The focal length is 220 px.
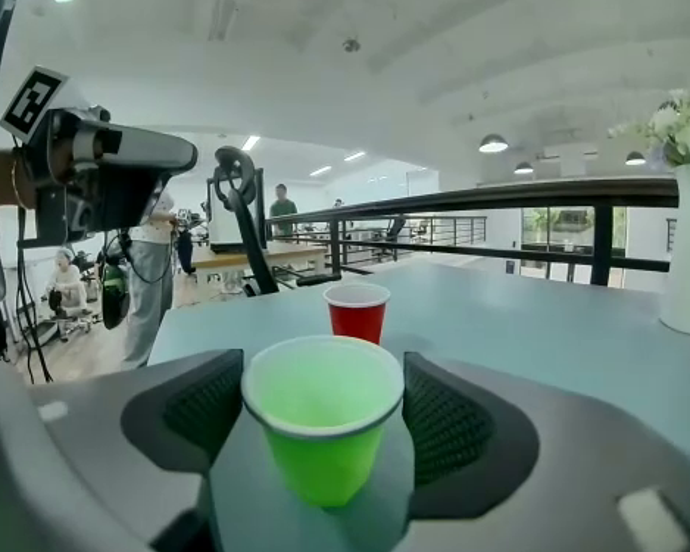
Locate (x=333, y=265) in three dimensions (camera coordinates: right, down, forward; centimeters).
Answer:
(-8.2, -7.2, 156.2)

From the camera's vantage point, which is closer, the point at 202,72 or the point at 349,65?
the point at 202,72

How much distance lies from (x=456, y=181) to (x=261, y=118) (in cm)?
511.3

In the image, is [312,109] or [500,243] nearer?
[312,109]

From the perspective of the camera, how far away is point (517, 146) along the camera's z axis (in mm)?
4670

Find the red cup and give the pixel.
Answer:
(356, 312)

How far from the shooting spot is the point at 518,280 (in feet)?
1.756

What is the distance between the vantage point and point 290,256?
1246mm

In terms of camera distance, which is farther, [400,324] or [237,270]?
[237,270]

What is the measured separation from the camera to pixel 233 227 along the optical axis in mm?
1186

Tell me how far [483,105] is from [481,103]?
0.206 ft

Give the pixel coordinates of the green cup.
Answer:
(321, 443)

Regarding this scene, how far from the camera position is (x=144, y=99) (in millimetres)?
1449

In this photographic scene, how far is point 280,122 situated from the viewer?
250.8 centimetres

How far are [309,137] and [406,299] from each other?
3.176 meters

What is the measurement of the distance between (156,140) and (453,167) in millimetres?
6377

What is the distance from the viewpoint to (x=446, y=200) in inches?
33.08

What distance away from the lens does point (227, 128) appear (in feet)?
7.067

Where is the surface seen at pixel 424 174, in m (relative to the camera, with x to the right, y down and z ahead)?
(2.094, -2.556, 5.247)
